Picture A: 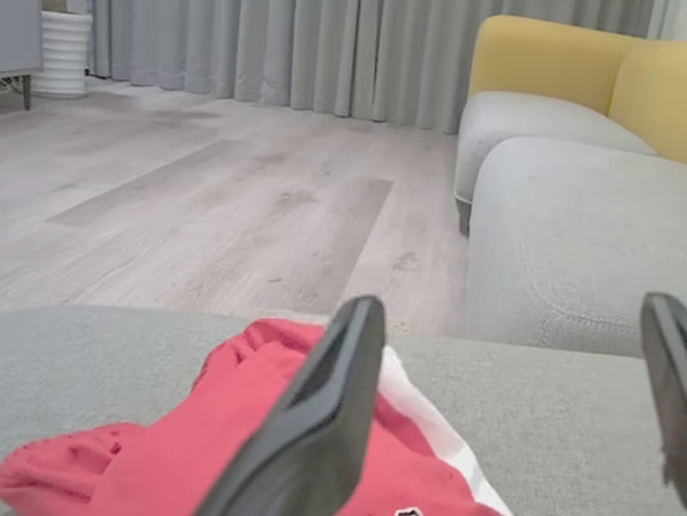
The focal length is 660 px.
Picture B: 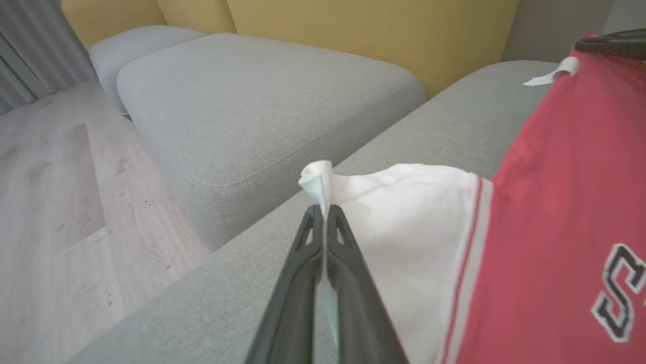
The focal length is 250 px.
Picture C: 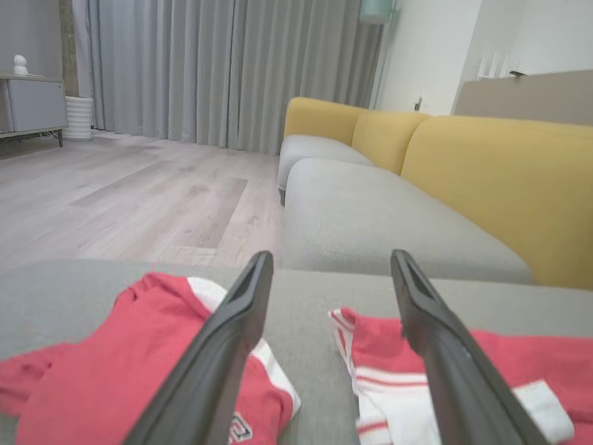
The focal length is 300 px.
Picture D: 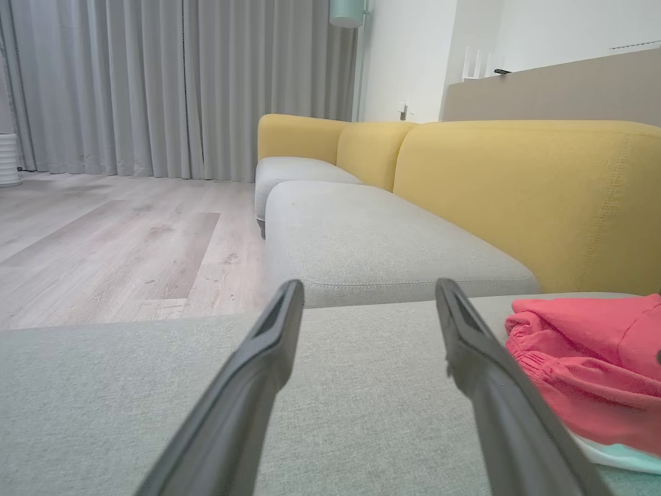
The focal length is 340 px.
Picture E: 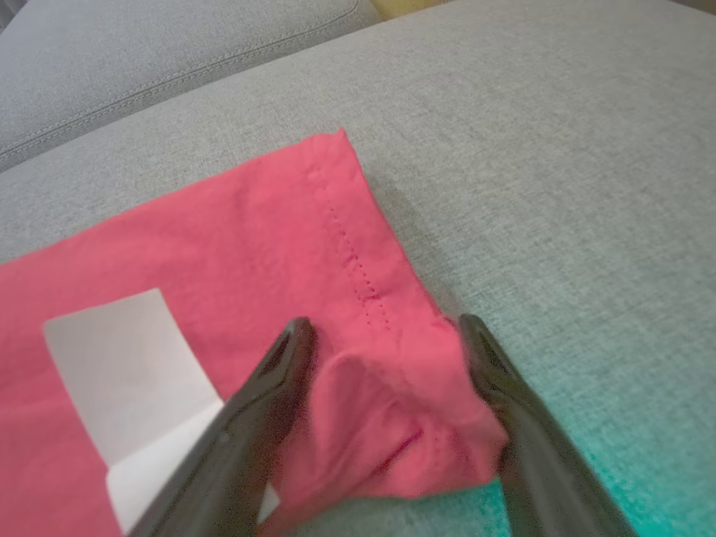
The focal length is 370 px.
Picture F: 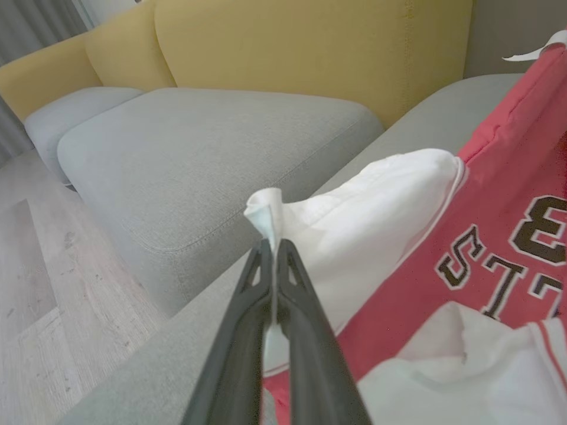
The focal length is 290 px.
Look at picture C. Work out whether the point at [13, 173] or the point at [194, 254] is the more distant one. The farther one is the point at [13, 173].
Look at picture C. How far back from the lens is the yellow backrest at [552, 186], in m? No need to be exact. Depth: 0.7 metres.
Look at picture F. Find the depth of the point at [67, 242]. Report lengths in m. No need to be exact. About 1.1 metres.
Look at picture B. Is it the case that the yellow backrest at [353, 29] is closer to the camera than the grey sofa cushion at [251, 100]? no
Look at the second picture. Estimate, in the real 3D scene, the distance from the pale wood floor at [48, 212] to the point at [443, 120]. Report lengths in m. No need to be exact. It's about 1.4 metres.
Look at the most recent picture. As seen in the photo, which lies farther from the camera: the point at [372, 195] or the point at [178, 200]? The farther one is the point at [178, 200].
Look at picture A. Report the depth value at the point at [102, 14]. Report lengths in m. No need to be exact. Around 3.8 metres.
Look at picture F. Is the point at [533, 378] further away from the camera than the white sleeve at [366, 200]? yes
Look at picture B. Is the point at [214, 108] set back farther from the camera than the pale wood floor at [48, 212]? no
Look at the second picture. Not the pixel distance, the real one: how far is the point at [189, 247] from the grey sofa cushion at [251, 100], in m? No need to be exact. They're about 0.5 metres apart.
